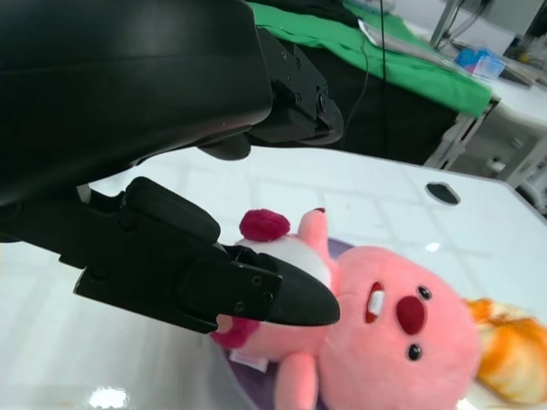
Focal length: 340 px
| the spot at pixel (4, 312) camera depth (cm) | 24.0 |
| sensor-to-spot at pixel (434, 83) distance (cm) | 80.1 |
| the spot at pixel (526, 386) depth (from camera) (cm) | 27.8 |
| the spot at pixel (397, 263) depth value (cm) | 22.7 |
